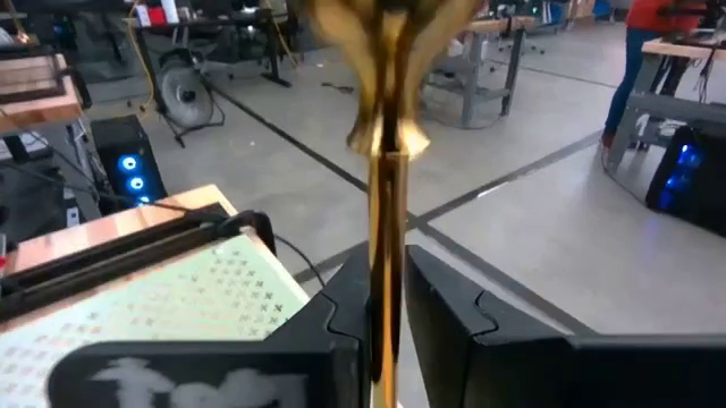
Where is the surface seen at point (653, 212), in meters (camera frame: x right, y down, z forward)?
(1.697, 0.045, 2.122)

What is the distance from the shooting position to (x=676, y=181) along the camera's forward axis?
6.585ft

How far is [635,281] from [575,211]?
0.578 meters

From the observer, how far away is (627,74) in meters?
2.358

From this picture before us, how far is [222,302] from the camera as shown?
0.289 meters

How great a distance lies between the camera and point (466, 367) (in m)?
0.064

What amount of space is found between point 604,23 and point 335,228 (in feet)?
21.609

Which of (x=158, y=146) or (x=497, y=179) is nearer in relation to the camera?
(x=497, y=179)

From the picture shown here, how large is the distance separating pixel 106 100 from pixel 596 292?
4864 millimetres

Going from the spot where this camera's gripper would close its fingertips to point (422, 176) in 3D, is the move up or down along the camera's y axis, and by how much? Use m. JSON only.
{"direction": "up", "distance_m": 0.216}

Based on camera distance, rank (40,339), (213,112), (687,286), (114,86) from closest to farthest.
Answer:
(40,339), (687,286), (213,112), (114,86)

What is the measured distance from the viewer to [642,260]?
5.837ft

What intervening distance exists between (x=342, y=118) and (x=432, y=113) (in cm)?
88.0

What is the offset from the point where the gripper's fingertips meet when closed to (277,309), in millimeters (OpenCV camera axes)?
(-76, 62, 173)

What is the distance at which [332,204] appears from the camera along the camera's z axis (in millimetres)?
2285

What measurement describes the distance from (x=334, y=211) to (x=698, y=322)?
174.2 centimetres

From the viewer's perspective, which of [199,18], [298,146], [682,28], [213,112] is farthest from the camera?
[199,18]

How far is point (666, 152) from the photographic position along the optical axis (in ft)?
6.607

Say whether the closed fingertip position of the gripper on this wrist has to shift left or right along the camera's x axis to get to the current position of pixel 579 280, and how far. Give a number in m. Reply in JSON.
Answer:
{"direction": "right", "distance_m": 0.979}

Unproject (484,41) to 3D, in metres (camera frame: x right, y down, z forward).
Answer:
(1.007, -1.342, 3.010)

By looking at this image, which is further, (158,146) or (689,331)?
(158,146)

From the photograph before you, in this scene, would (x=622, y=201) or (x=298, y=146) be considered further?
(x=298, y=146)

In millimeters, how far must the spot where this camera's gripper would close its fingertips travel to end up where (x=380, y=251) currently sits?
31

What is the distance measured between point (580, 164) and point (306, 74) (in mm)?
3595

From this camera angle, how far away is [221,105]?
4.003 meters

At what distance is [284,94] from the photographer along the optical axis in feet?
14.354

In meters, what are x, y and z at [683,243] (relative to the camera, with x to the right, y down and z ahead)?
(1.654, 0.198, 1.878)
